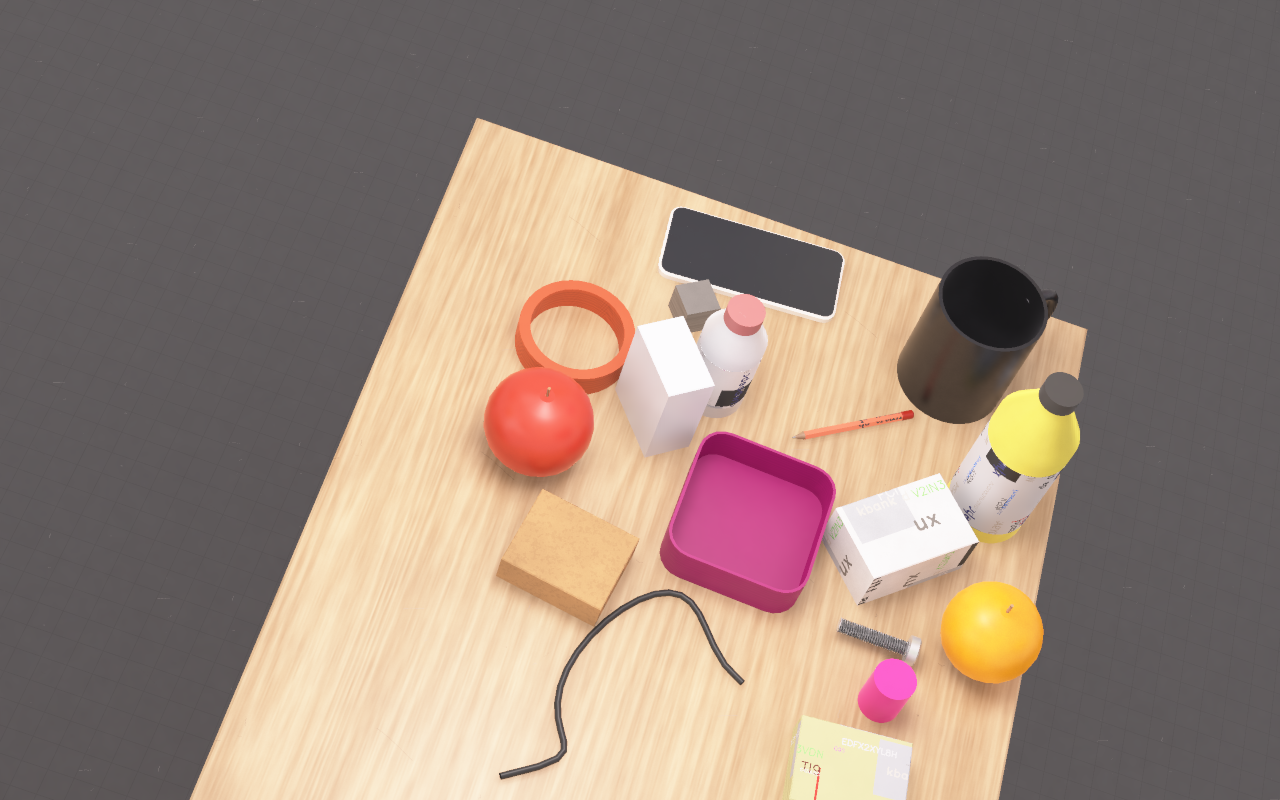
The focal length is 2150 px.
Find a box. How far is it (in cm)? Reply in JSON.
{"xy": [567, 557], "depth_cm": 159.5}
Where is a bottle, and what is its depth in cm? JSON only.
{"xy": [1018, 457], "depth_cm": 160.5}
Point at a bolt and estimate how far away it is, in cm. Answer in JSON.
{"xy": [883, 640], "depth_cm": 162.7}
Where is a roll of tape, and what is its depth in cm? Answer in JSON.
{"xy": [590, 302], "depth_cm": 174.1}
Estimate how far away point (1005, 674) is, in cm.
160.2
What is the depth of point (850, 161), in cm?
306.9
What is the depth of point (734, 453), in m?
1.69
